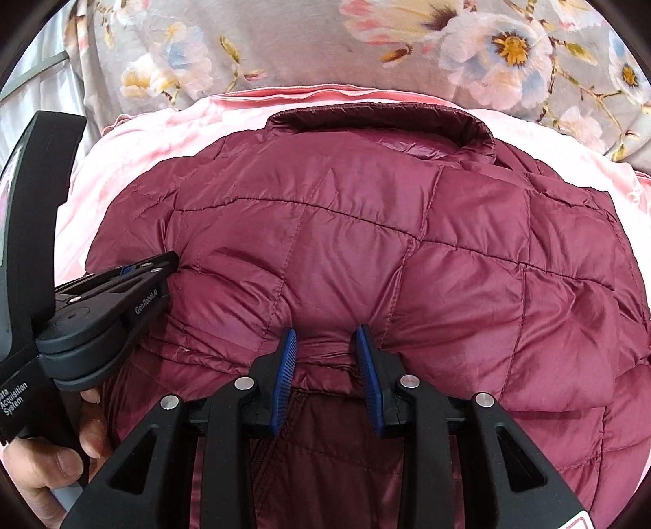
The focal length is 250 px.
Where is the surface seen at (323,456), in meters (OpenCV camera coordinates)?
(-0.002, 0.071, 0.079)

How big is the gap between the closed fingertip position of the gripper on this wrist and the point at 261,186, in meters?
0.104

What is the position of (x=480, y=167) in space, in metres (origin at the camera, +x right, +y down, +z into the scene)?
(0.111, -0.077, 0.146)

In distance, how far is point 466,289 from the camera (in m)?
0.101

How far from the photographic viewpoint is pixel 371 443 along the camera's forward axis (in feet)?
0.260

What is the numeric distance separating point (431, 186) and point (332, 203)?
5.9cm

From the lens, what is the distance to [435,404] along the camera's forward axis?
0.062 meters

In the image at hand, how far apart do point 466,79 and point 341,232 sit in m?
0.383

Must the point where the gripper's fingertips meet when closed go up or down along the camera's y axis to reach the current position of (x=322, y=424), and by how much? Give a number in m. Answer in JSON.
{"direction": "down", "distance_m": 0.024}

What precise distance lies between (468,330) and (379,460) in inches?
2.55

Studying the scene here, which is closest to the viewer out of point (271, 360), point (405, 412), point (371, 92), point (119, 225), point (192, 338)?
point (405, 412)

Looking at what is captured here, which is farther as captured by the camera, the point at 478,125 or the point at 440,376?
the point at 478,125

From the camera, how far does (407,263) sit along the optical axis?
116 mm

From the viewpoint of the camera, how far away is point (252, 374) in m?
0.081

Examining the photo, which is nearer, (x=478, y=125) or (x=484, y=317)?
(x=484, y=317)

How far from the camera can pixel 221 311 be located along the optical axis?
122 mm

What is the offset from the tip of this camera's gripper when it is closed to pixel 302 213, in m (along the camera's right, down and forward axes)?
(-0.015, -0.069, 0.004)

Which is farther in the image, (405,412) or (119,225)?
(119,225)

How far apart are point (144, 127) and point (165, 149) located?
0.474 ft

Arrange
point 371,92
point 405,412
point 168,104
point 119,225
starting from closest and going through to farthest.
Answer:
point 405,412 < point 119,225 < point 371,92 < point 168,104

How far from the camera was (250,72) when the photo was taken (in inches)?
13.40

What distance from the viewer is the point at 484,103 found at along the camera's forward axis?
29.3 cm

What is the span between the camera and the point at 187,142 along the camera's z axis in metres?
0.347

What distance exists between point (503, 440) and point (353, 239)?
10.7 centimetres

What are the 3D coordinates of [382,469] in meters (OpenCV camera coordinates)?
(0.020, 0.074, 0.071)

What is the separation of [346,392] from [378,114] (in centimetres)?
24.4

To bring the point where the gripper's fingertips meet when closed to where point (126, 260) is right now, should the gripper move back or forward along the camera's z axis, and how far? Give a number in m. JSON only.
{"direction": "forward", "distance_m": 0.026}
